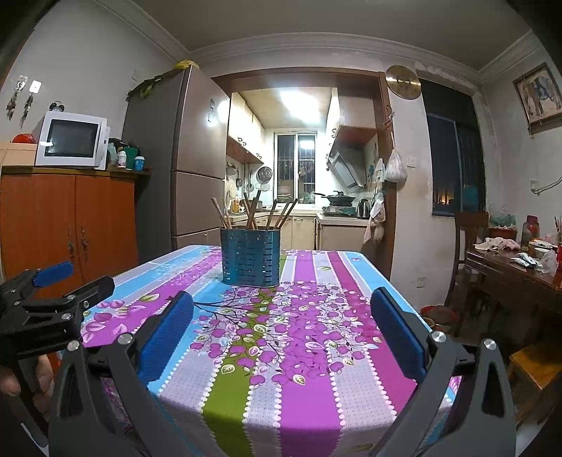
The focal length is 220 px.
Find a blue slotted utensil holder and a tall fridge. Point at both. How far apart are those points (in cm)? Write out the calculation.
Blue slotted utensil holder: at (250, 252), depth ≈ 49.6 cm
Tall fridge: at (176, 126), depth ≈ 98.1 cm
Difference in the image plane ≈ 81.2 cm
Depth difference = 98.1 - 49.6 = 48.5 cm
Distance = √(difference in the image plane² + depth difference²) = √(81.2² + 48.5²) = 94.6 cm
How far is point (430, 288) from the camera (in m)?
1.532
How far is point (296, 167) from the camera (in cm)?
380.4
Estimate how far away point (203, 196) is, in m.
1.274
